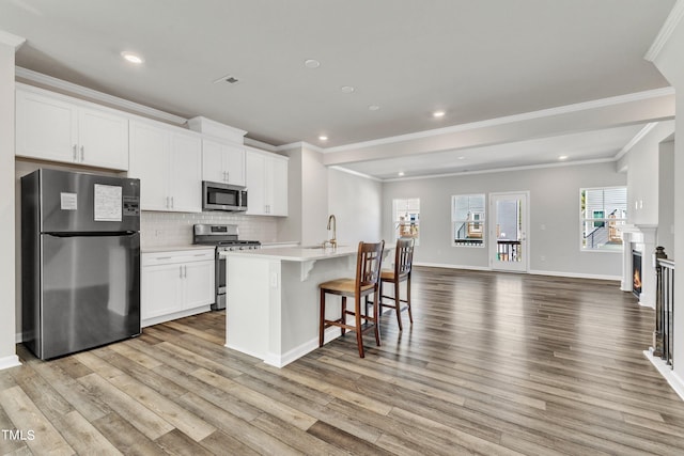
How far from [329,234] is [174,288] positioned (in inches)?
136

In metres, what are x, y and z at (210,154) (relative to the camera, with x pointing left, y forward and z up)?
(1.86, 4.65, 1.04)

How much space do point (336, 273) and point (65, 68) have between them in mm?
3290

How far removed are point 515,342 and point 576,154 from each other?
531 cm

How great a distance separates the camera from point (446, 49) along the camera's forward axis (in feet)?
9.18

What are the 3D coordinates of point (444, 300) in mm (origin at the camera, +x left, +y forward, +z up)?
(-1586, 5121, -1129)

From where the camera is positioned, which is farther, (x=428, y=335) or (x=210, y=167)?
(x=210, y=167)

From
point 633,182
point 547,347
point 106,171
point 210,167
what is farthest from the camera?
point 633,182

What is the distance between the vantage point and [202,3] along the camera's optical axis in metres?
2.25

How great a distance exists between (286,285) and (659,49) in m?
3.59

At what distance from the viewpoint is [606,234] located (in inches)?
284

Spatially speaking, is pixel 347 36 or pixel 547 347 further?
pixel 547 347

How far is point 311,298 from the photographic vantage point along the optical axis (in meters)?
3.11

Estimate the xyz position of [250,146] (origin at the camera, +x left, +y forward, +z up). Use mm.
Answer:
(1523, 5492, 1354)

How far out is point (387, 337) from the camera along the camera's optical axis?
341 centimetres

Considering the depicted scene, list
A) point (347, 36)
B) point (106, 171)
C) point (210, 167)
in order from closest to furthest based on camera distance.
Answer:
1. point (347, 36)
2. point (106, 171)
3. point (210, 167)

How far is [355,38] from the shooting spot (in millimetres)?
2656

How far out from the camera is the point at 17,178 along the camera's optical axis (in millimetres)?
3180

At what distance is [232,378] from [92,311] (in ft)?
5.30

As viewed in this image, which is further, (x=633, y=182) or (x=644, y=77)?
(x=633, y=182)

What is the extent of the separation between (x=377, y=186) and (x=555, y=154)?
15.3 feet

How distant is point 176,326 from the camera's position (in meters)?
3.80

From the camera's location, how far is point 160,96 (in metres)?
3.80
